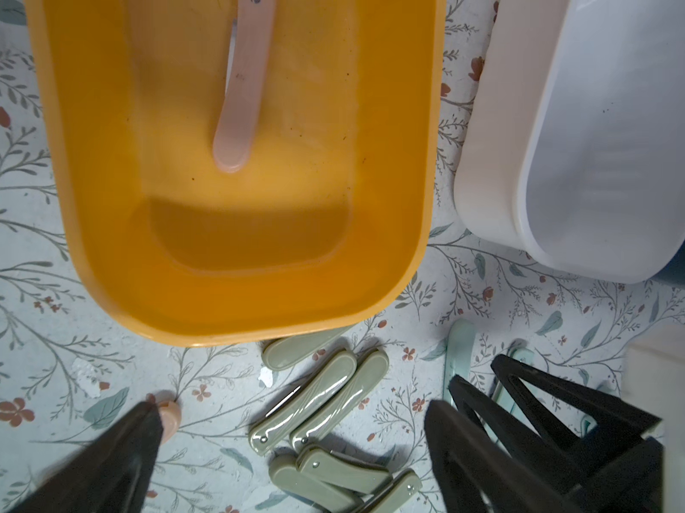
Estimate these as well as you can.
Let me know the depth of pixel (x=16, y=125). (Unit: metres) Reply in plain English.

Pixel (x=16, y=125) has a depth from the camera of 0.127 metres.

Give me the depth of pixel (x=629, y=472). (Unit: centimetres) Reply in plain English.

In camera coordinates, pixel (x=629, y=472) has a depth of 16.2 centimetres.

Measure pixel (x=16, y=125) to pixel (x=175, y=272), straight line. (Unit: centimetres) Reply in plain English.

The vector from pixel (x=16, y=125) to pixel (x=175, y=272) has a length of 10.8 centimetres.

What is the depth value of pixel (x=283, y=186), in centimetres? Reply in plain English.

Seen from the camera, pixel (x=283, y=186) lies at a depth of 18.2 centimetres.

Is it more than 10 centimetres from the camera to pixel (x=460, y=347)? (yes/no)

yes

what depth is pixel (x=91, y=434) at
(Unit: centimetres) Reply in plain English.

The distance from the camera to pixel (x=91, y=434) is 16.9 centimetres.

